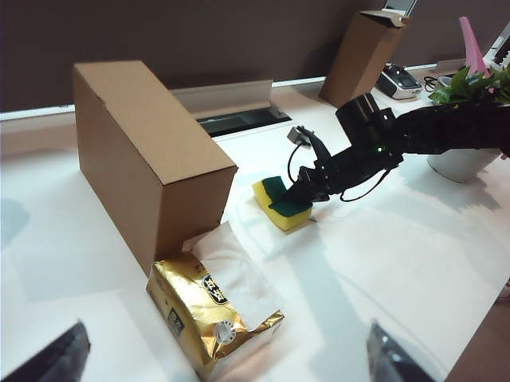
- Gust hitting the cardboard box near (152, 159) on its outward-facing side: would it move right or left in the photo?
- right
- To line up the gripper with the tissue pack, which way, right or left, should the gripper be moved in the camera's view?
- left
